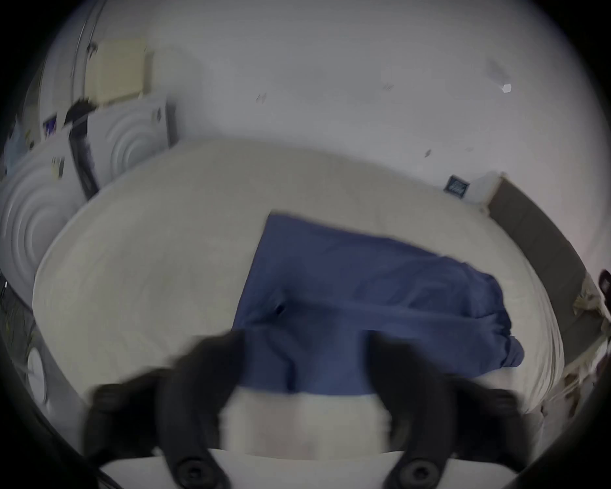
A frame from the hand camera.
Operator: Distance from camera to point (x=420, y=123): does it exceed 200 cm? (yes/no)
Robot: no
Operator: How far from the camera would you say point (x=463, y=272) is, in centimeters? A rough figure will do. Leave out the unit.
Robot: 33
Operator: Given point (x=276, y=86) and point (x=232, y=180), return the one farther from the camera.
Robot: point (x=276, y=86)
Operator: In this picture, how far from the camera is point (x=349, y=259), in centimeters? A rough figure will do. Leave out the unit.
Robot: 34
